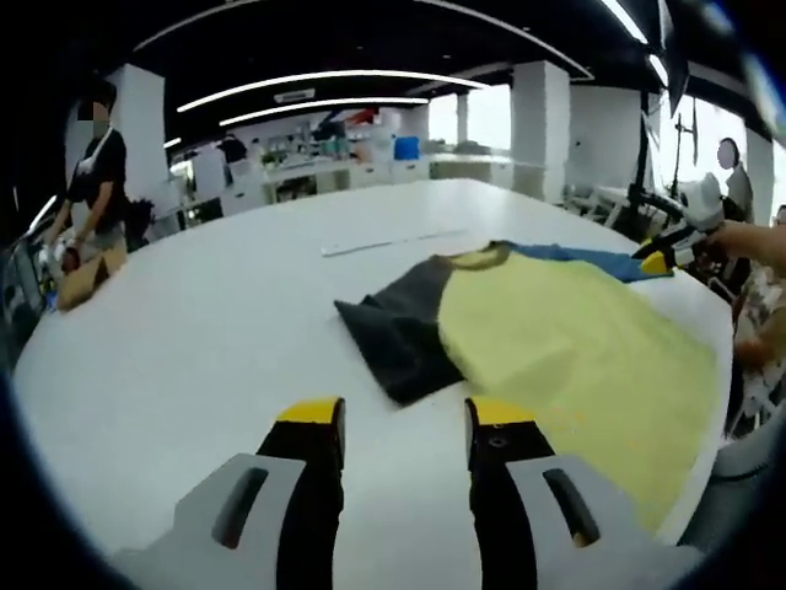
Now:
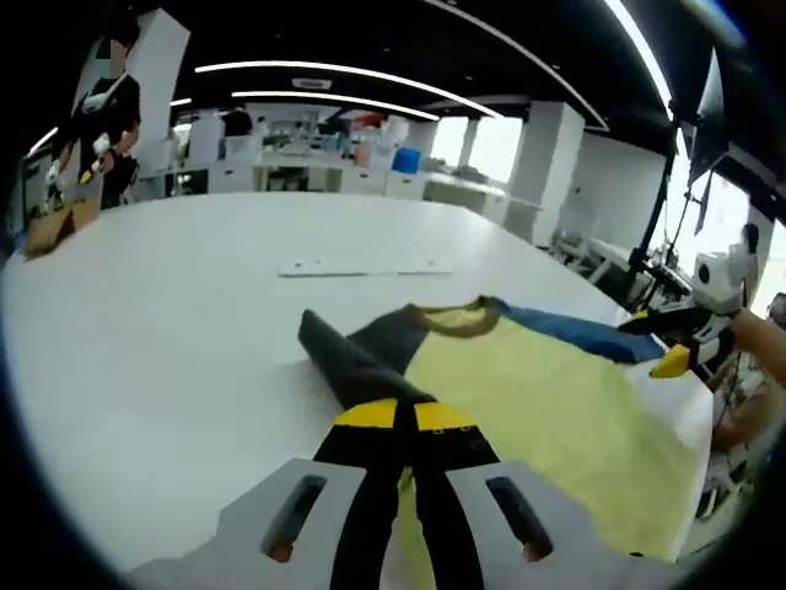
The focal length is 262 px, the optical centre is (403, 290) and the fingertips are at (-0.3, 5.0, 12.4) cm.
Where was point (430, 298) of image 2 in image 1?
[450, 249]
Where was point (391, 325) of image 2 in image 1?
[421, 270]
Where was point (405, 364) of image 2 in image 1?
[439, 294]
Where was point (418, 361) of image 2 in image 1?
[448, 291]
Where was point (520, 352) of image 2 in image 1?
[531, 274]
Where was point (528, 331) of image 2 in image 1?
[536, 259]
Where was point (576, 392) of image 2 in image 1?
[582, 297]
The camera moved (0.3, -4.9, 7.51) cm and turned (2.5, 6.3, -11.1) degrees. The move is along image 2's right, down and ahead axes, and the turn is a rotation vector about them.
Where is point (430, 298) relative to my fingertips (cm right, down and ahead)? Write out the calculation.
Same point in image 1: (450, 249)
Lens distortion: small
Corrected for the turn = (450, 249) rotated by (-2.5, -6.3, 11.1) degrees = (426, 268)
Disparity in y = 268 - 298 = -30 px
Pixels from centre = 268 - 290 = -22 px
Depth = (focal length · move down - pixels from centre · move ahead) / disparity = (262 · (-4.9) - (-22) · 7.51) / (-30) = (-1283.8 - (-165.22)) / (-30) = -1118.58 / (-30) = 37.3 cm
Right of the camera = (x - centre x) · depth / focal length = (430 - 403) · 37.3 / 262 = 3.8 cm
Down from the camera = (y - centre y) · depth / focal length = (298 - 290) · 37.3 / 262 = 1.1 cm
From the fingertips = (right, down, depth) - fingertips = (3.8, 1.1, 37.3) - (-0.3, 5.0, 12.4) = (4.1, -3.9, 24.9) cm
Between the fingers? no
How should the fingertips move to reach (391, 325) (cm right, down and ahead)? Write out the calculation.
Same point in image 1: (421, 270)
Lens distortion: small
Corrected for the turn = (421, 270) rotated by (-2.5, -6.3, 11.1) degrees = (395, 282)
Disparity in y = 282 - 325 = -43 px
Pixels from centre = 282 - 290 = -8 px
Depth = (focal length · move down - pixels from centre · move ahead) / disparity = (262 · (-4.9) - (-8) · 7.51) / (-43) = (-1283.8 - (-60.08)) / (-43) = -1223.72 / (-43) = 28.5 cm
Right of the camera = (x - centre x) · depth / focal length = (391 - 403) · 28.5 / 262 = -1.3 cm
Down from the camera = (y - centre y) · depth / focal length = (325 - 290) · 28.5 / 262 = 3.8 cm
From the fingertips = (right, down, depth) - fingertips = (-1.3, 3.8, 28.5) - (-0.3, 5.0, 12.4) = (-1.0, -1.2, 16.1) cm
Between the fingers? no
